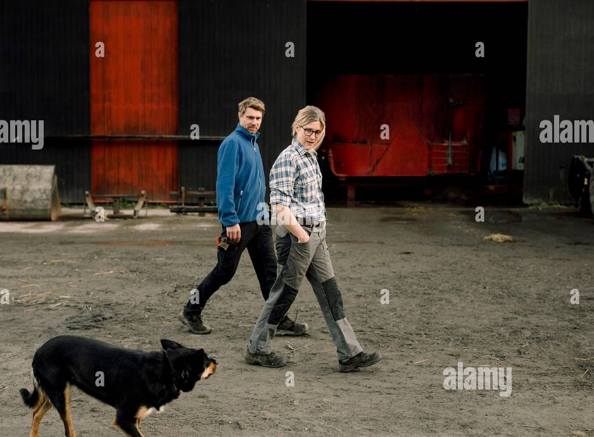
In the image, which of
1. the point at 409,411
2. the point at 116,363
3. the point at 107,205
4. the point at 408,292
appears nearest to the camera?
the point at 116,363

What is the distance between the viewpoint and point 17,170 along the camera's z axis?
1753 cm

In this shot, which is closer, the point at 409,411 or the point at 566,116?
the point at 409,411

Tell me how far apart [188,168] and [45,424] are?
595 inches

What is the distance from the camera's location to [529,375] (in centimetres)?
630

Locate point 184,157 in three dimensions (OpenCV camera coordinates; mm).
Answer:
(-2560, -1390, 19985)

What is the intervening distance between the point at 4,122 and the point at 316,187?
597 inches

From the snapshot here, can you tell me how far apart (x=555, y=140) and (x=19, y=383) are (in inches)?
655

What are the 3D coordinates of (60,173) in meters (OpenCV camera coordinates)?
(-5.38, -1.01, 19.94)

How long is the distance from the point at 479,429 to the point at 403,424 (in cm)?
45

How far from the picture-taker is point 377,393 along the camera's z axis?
5.84 m

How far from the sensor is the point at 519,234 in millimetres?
15081

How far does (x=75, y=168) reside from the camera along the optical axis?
19.9 m

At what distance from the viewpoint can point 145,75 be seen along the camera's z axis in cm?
1994

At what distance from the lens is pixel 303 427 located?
5.08 m

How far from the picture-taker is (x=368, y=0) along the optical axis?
20027 millimetres

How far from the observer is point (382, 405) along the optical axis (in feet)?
18.3

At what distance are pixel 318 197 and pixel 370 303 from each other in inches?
107

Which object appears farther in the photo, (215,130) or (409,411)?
(215,130)

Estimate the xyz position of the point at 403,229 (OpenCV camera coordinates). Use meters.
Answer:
(1.95, 0.20, 16.03)

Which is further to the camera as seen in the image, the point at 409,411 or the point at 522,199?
the point at 522,199

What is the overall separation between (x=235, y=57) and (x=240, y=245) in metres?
13.1

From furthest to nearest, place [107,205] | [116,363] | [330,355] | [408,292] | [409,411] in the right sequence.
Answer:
[107,205], [408,292], [330,355], [409,411], [116,363]
